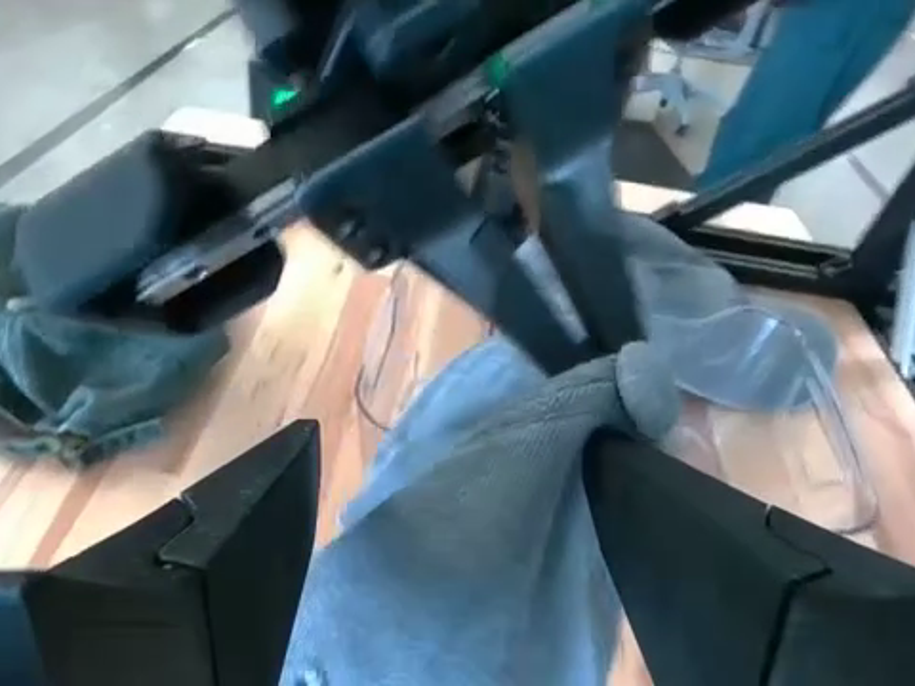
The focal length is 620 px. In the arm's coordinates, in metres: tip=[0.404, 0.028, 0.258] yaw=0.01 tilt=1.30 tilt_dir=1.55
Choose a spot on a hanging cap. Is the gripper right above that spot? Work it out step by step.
Hanging cap: at (504, 498)
Spot straight below the gripper: (466, 469)
Offset right in the image ≈ 0.007 m
Offset up in the image ≈ -0.003 m
Image right, in the arm's axes = (cos(yaw), sin(yaw)) = (cos(0.01), sin(0.01)) = (1.000, 0.010)
Image up, in the arm's axes = (-sin(yaw), cos(yaw)) = (-0.010, 1.000)
Move = offset right · image right + offset up · image up = 0.007 · (1.000, 0.010) + (-0.003) · (-0.010, 1.000) = (0.007, -0.003) m
Goal = tip + move = (0.404, 0.028) + (0.007, -0.003) = (0.411, 0.025) m
Distance to move = √(0.007² + (-0.003)²) = 0.008 m
Lined up (within 0.02 m)? 0.008 < 0.02, so yes
